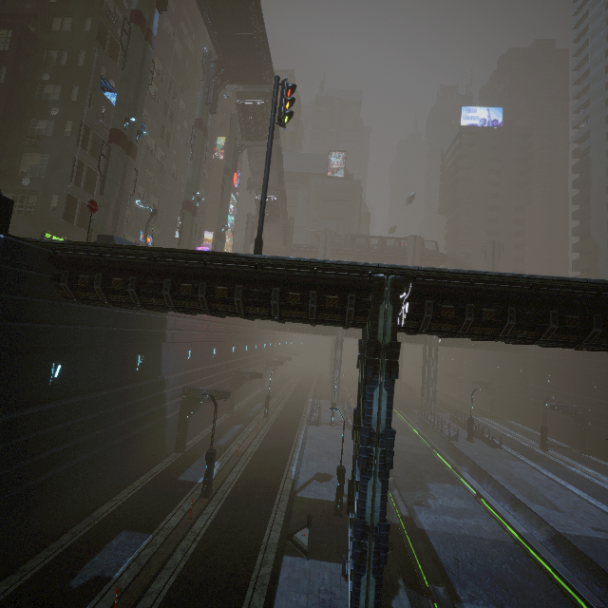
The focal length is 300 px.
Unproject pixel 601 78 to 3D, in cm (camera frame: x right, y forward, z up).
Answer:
(5061, 5166, 3834)

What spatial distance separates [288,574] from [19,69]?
37177 mm

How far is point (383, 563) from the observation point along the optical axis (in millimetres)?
9906

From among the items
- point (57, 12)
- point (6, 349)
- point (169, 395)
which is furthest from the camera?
point (57, 12)

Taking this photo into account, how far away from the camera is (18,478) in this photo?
11000 mm

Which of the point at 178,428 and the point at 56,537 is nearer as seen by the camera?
the point at 56,537

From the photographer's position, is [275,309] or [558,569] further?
[558,569]

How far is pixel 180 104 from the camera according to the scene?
134ft

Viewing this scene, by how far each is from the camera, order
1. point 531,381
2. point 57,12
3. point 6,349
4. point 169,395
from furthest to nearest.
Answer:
point 531,381 > point 57,12 > point 169,395 > point 6,349

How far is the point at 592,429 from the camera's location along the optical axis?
31.9 m

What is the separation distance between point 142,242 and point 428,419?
4126cm

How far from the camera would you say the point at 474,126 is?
7331 centimetres

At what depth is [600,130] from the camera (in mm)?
50938

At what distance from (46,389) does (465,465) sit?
31.4m

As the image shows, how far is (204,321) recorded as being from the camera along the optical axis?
27.0 meters

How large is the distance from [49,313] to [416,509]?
23364 mm

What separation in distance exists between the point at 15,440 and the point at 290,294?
36.3ft

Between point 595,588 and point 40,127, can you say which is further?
point 40,127

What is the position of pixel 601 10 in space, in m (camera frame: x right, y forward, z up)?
(51.92, 53.00, 51.10)

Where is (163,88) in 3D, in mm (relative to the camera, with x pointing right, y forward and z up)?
(-16810, 36469, 25813)

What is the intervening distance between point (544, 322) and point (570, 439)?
3664 centimetres

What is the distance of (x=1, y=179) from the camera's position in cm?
2283

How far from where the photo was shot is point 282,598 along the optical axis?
36.5 ft
